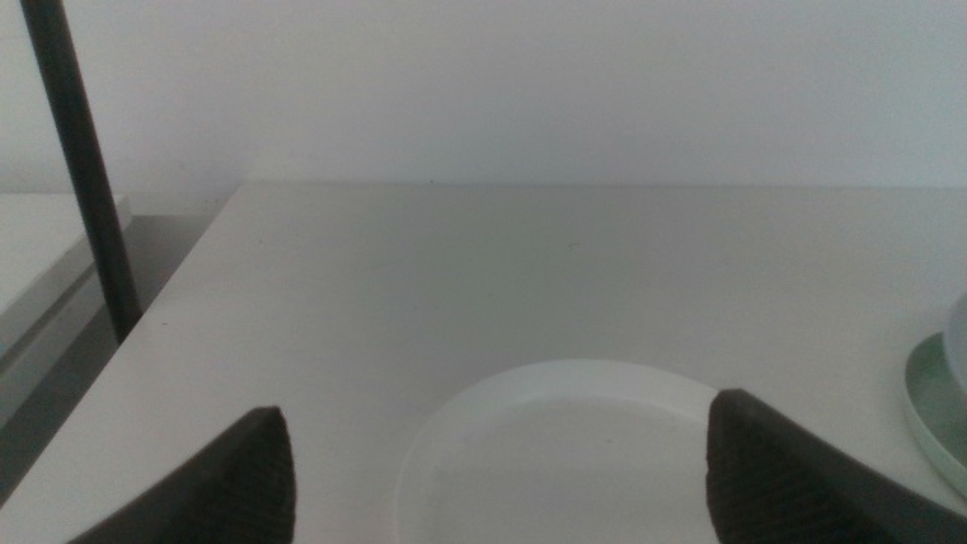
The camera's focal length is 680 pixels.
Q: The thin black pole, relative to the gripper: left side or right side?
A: Left, judging by the image.
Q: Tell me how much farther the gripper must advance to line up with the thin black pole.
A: That'd be 29.3 centimeters.
